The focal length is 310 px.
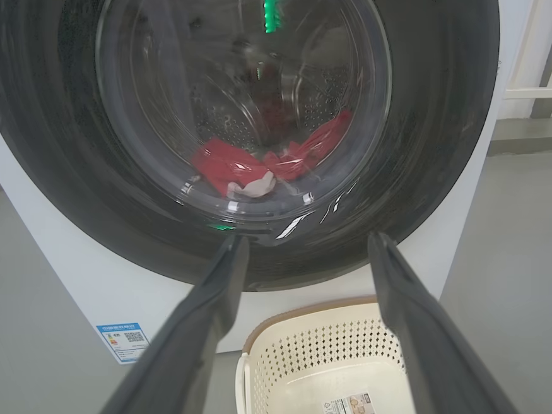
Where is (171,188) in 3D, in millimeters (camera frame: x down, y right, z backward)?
(-23, -133, -403)

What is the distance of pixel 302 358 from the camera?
1.785 feet

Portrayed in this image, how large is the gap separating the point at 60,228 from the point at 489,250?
90.1 centimetres

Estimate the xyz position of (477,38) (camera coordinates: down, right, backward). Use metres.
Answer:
(-0.156, 0.185, -0.252)

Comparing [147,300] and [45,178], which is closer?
[45,178]

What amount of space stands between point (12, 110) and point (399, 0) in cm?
36.6

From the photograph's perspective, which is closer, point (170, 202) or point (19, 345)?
point (170, 202)

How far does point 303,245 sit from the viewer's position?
0.402 metres

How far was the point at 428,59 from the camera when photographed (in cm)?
27.7

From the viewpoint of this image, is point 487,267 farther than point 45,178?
Yes

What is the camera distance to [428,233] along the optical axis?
17.50 inches

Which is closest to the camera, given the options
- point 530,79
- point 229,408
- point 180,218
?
point 180,218

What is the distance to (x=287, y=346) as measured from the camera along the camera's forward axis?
20.76 inches

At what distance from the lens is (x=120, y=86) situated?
1.138 feet

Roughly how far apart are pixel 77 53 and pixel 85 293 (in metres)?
0.351

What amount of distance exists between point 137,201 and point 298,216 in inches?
7.70

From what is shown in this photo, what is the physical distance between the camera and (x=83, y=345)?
0.663m

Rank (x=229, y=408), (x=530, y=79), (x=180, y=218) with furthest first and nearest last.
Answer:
1. (x=530, y=79)
2. (x=229, y=408)
3. (x=180, y=218)

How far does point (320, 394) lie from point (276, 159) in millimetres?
401

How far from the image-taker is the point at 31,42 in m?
0.268

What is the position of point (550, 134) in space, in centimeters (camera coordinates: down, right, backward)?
(-31.2, 117.9, -115.9)

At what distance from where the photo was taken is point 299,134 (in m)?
0.450

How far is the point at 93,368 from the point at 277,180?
20.61 inches
